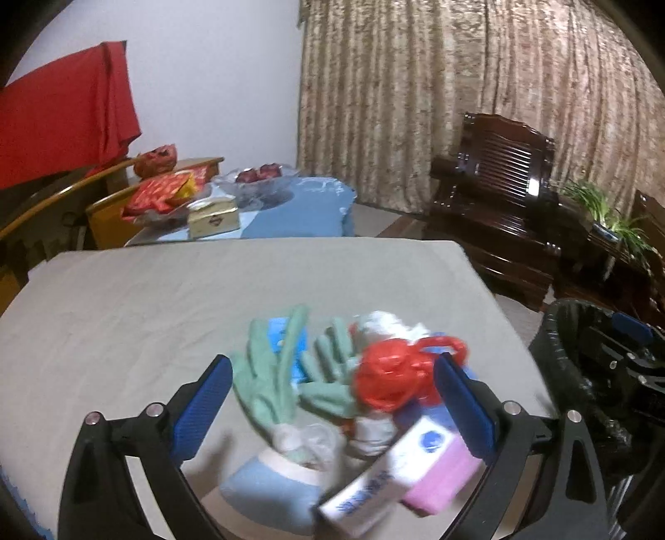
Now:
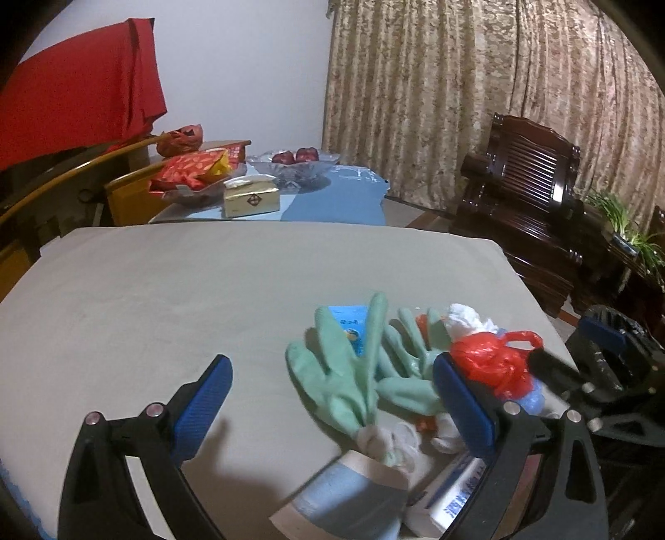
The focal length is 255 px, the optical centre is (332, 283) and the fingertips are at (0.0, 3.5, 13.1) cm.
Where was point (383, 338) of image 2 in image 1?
[315, 346]
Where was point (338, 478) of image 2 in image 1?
[254, 471]
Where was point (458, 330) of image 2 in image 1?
[374, 336]
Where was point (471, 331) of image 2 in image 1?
[386, 338]
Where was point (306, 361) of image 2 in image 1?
[241, 367]
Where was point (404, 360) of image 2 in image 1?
[329, 366]
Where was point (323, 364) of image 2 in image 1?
[252, 370]
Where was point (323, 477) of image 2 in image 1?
[243, 470]
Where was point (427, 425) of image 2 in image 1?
[349, 427]
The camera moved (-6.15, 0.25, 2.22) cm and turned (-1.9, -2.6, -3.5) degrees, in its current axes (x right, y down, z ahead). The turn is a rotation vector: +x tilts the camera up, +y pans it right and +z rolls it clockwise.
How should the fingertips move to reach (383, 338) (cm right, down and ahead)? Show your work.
Same point in image 1: (315, 346)
Lens distortion: small
With the camera's turn undone = (315, 346) rotated by (1.9, 2.6, 3.5) degrees = (323, 336)
Shift in x = 323 − 383 = -60 px
Pixels from centre = 323 − 332 = -9 px
Depth = (focal length × move right − pixels from centre × move ahead) / shift = (255 × (-6.15) − (-9) × 2.22) / (-60) = (-1568.25 − (-19.98)) / (-60) = -1548.27 / (-60) = 25.8 cm
Right of the camera ≈ 5.3 cm
Down from the camera ≈ 5.8 cm
Offset = (right, down, depth) − fingertips = (5.3, 5.8, 25.8) − (0.0, 3.5, 13.1) = (5.3, 2.3, 12.7) cm
Between the fingers? no
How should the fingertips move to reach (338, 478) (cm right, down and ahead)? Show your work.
Same point in image 1: (254, 471)
Lens distortion: too large to triangulate
Depth by eye ≈ 12.0 cm
Right of the camera ≈ 0.4 cm
Down from the camera ≈ 11.8 cm
Offset = (right, down, depth) − fingertips = (0.4, 11.8, 12.0) − (0.0, 3.5, 13.1) = (0.4, 8.3, -1.1) cm
Between the fingers? no
